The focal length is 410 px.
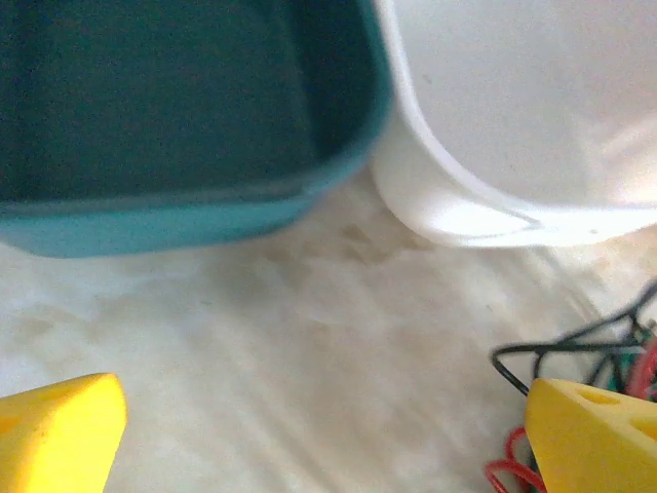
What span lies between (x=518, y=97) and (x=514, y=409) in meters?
0.172

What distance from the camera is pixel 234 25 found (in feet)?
0.691

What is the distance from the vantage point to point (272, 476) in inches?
5.80

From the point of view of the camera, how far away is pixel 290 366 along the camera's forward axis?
162 mm

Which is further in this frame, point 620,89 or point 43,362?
point 620,89

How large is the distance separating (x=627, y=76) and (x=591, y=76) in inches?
0.73

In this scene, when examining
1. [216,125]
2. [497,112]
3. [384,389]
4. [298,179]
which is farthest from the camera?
[497,112]

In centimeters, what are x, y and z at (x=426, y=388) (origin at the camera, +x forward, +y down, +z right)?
(16.9, 5.8, 4.4)

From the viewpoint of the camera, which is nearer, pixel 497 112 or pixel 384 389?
pixel 384 389

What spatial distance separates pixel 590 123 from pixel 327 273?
187mm

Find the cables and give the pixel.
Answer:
(575, 348)

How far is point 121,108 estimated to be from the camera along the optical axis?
183 mm

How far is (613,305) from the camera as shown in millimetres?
201

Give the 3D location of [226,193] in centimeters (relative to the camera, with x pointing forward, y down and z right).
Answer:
(11.0, -1.5, -2.6)

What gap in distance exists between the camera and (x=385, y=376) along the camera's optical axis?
168 millimetres

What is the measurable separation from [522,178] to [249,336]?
16.2cm

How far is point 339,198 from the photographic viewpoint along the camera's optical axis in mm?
192

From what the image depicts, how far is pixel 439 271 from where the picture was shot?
0.189 metres
